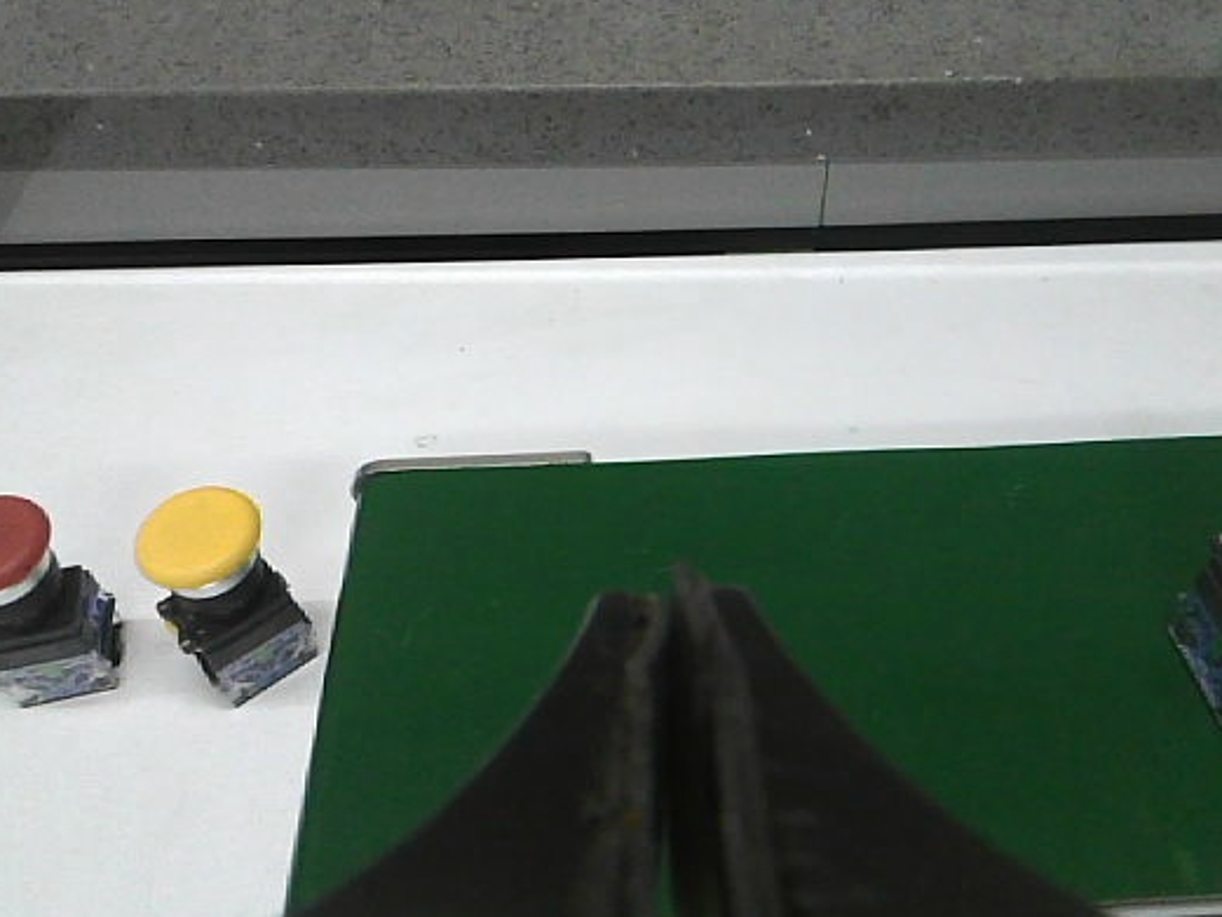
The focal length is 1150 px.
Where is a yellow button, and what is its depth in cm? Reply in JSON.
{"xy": [200, 535], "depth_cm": 35.9}
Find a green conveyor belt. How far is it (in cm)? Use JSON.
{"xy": [972, 599], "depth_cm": 34.6}
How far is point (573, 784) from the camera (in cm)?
7.6
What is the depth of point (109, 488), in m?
0.468
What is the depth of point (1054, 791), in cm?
30.6
